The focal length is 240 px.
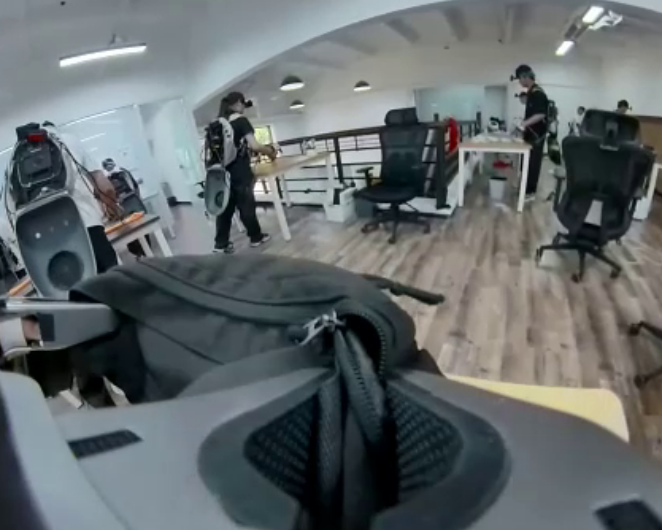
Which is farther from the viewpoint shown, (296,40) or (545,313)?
(296,40)

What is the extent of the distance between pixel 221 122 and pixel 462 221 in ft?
8.172

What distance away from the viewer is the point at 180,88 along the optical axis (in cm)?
350.1

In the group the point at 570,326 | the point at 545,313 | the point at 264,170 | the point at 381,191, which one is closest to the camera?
the point at 570,326

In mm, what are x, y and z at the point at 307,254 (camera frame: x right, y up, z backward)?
(-221, 93, -2212)

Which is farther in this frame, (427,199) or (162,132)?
(162,132)

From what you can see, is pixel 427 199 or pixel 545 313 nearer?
pixel 545 313

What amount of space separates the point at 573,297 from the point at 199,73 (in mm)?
5830

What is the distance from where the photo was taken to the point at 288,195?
11.507 feet

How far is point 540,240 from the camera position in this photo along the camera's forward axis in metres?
1.635

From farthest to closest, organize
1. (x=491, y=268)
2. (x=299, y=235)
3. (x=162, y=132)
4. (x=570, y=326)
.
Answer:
(x=162, y=132)
(x=299, y=235)
(x=491, y=268)
(x=570, y=326)

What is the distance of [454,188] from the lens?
2584mm

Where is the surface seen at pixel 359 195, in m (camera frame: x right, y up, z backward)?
(0.258, 0.642, -2.149)

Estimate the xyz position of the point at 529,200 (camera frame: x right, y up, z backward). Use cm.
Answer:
(248.7, 79.5, -233.7)

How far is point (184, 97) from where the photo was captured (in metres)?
3.670

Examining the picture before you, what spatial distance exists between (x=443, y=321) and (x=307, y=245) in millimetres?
1509

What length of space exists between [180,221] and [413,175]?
431.5 centimetres

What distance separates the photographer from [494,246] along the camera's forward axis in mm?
1722

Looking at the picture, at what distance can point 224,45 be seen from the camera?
2744 mm

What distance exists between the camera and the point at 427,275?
5.286 ft

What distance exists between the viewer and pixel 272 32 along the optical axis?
89.29 inches

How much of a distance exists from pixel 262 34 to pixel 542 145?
379.4 cm

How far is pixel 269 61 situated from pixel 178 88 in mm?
2269
